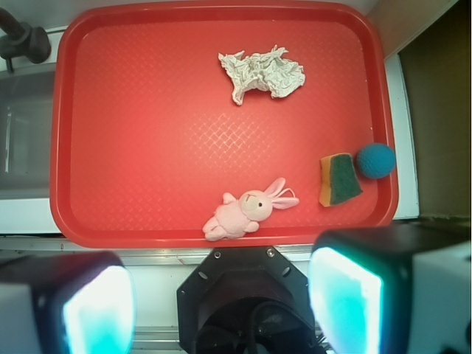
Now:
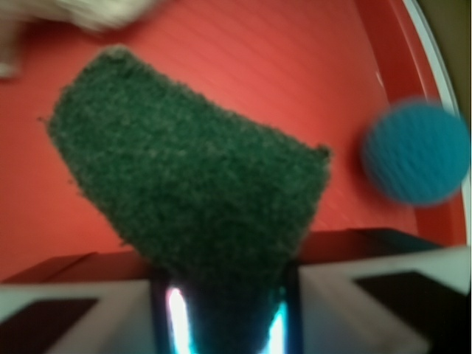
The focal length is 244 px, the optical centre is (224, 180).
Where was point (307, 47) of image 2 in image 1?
[340, 106]
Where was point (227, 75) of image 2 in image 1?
[308, 114]
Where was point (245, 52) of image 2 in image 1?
[316, 106]
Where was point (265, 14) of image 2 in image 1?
[326, 91]
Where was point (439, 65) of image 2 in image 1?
[406, 117]
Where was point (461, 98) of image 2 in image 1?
[414, 134]
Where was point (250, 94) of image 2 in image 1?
[316, 122]
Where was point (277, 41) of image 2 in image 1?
[329, 103]
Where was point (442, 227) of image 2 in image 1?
[386, 183]
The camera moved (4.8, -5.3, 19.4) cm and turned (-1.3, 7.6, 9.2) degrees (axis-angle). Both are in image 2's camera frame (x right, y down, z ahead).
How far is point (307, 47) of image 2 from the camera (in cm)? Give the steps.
Same point in image 1: (340, 106)
Lens distortion: small
Corrected for the turn = (340, 106) rotated by (1.3, -7.6, -9.2) degrees = (290, 89)
Parallax in y = 89 − 47 = 42 px
Pixels from centre = 89 − 180 = -91 px
Depth = (focal length × move down − pixels from centre × move ahead) ÷ parallax = (244 × (-5.3) − (-91) × 19.4) ÷ 42 = (-1293.2 − (-1765.4)) ÷ 42 = 472.2 ÷ 42 = 11.2 cm
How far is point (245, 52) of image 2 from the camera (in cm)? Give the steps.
Same point in image 1: (316, 106)
Lens distortion: small
Corrected for the turn = (316, 106) rotated by (1.3, -7.6, -9.2) degrees = (268, 92)
Parallax in y = 92 − 52 = 40 px
Pixels from centre = 92 − 180 = -88 px
Depth = (focal length × move down − pixels from centre × move ahead) ÷ parallax = (244 × (-5.3) − (-88) × 19.4) ÷ 40 = (-1293.2 − (-1707.2)) ÷ 40 = 414 ÷ 40 = 10.3 cm
